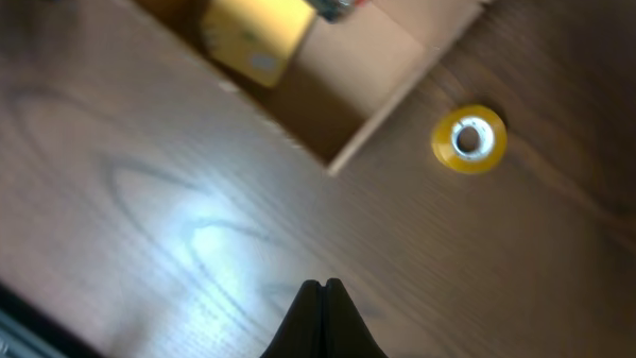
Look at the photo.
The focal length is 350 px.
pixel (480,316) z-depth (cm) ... 31
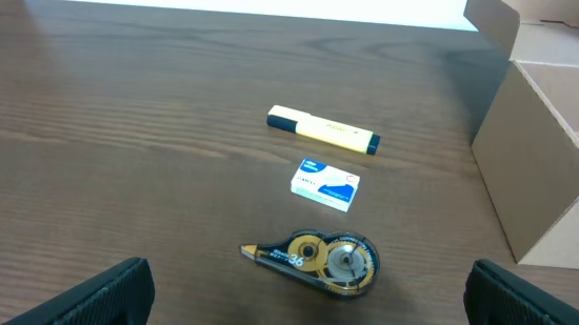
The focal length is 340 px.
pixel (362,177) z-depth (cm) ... 31
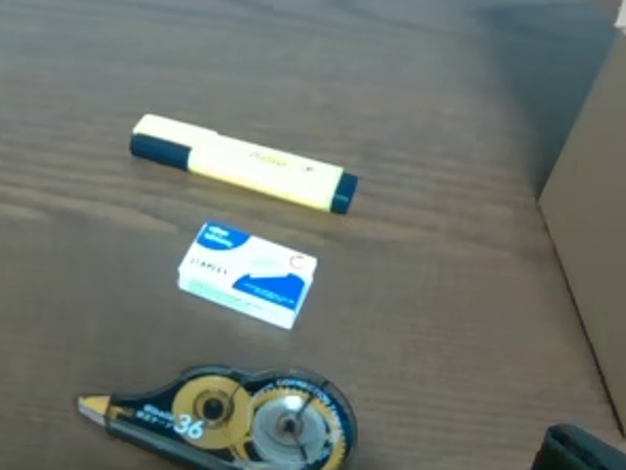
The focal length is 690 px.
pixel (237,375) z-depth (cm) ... 26
